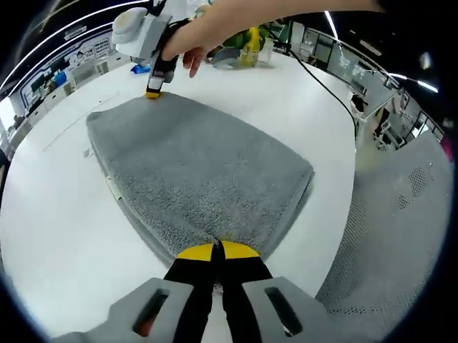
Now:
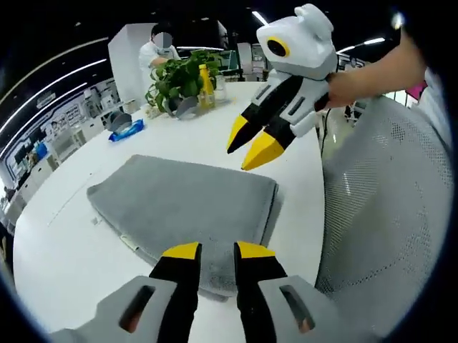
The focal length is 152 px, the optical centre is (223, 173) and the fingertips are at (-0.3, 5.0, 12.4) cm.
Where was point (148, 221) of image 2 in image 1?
[146, 170]
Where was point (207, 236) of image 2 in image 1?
[215, 209]
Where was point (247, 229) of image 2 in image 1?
[267, 215]
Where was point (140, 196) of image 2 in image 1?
[146, 135]
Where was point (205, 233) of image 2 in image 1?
[213, 204]
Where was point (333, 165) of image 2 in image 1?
[362, 177]
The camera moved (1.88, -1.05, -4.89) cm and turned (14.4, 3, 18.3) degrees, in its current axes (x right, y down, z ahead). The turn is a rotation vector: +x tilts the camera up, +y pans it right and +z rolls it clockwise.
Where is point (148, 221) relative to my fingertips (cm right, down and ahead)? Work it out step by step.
In image 1: (146, 170)
Lens distortion: too large to triangulate
Depth ≈ 19.7 cm
Right of the camera ≈ -11.1 cm
Down from the camera ≈ 7.0 cm
From the fingertips = (right, down, depth) - fingertips = (-11.1, 7.0, 19.7) - (-0.3, 5.0, 12.4) = (-10.8, 2.0, 7.3) cm
Would closing now pinch that exact spot? no
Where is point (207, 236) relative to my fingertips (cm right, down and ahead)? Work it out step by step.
In image 1: (215, 209)
Lens distortion: too large to triangulate
Depth ≈ 17.1 cm
Right of the camera ≈ -1.9 cm
Down from the camera ≈ 7.6 cm
From the fingertips = (right, down, depth) - fingertips = (-1.9, 7.6, 17.1) - (-0.3, 5.0, 12.4) = (-1.6, 2.6, 4.7) cm
Would closing now pinch that exact spot? no
